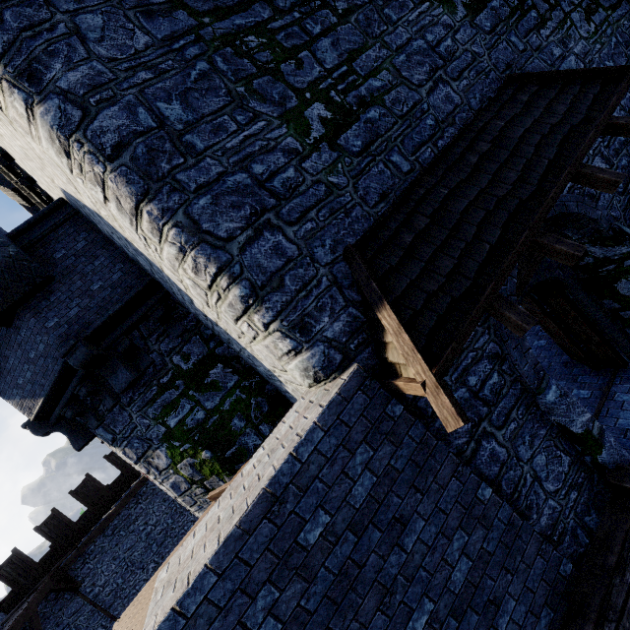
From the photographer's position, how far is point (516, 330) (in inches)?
124

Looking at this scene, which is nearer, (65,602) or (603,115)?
(603,115)

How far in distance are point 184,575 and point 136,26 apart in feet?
18.1

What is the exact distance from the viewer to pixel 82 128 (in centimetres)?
314

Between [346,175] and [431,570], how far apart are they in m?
4.50

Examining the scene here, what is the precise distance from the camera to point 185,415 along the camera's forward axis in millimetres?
7410

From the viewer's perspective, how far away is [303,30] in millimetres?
3980

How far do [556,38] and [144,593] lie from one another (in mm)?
12999

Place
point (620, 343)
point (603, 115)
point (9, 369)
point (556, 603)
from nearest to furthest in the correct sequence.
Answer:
point (556, 603)
point (603, 115)
point (620, 343)
point (9, 369)

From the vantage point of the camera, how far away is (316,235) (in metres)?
3.61

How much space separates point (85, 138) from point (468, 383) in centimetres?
503

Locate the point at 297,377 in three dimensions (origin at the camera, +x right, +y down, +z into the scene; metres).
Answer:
(-0.21, 0.78, 3.91)

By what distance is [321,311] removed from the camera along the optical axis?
3496mm

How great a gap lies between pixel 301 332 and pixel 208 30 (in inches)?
142

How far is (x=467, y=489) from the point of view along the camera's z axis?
141 inches

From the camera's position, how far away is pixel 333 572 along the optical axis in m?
3.02

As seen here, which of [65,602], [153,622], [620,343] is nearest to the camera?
[153,622]

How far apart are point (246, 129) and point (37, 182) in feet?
28.3

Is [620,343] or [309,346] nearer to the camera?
[309,346]

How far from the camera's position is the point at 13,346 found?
6.84 meters

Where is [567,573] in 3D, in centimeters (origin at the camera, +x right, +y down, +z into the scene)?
(306, 313, 382)

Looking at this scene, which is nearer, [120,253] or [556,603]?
[556,603]

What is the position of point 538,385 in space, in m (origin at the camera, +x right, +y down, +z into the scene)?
(2.92, 0.92, 4.11)
